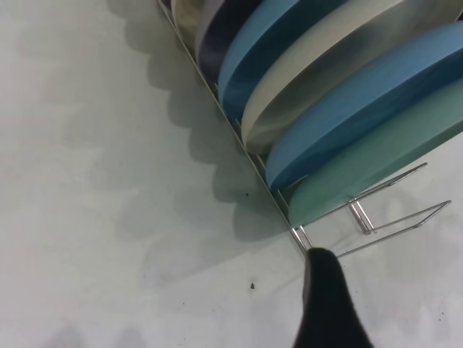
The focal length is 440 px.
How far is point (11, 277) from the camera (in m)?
0.26
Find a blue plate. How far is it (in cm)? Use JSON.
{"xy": [414, 70], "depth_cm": 22.6}
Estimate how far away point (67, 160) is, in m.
0.30
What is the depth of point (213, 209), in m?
0.34
